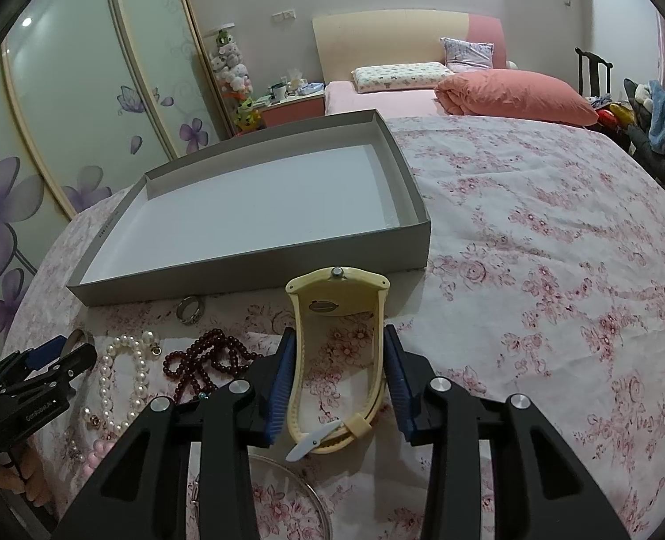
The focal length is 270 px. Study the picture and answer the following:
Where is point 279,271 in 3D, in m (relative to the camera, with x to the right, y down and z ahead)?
(-0.030, 0.001, 0.153)

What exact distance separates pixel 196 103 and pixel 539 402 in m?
2.176

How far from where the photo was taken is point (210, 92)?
1670mm

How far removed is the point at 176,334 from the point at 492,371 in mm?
187

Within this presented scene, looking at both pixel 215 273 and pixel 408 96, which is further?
pixel 408 96

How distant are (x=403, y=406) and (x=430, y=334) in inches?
2.42

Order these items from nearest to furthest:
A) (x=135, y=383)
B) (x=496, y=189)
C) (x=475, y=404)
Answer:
(x=475, y=404)
(x=135, y=383)
(x=496, y=189)

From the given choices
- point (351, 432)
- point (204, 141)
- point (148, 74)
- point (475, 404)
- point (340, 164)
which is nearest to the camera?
point (475, 404)

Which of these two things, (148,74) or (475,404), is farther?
(148,74)

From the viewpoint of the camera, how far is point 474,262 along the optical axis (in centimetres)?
15.1

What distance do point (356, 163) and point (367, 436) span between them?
228 mm

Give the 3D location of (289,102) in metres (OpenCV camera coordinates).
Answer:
(-0.298, -1.119, 1.569)

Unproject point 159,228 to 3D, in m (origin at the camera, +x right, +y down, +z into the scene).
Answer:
(-0.188, -0.044, 0.251)

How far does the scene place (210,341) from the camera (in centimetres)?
14.5

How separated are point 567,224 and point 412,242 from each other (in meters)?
0.142

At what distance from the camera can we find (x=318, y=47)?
1.477 metres

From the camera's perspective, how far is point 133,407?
0.125 m

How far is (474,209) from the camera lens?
18.0 centimetres

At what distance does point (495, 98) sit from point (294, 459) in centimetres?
114.9

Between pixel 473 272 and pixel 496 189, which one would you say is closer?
pixel 473 272

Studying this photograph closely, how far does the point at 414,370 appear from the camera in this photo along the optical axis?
0.083 m

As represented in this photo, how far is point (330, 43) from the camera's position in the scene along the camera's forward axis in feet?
4.744

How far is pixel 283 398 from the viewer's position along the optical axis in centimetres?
8.4
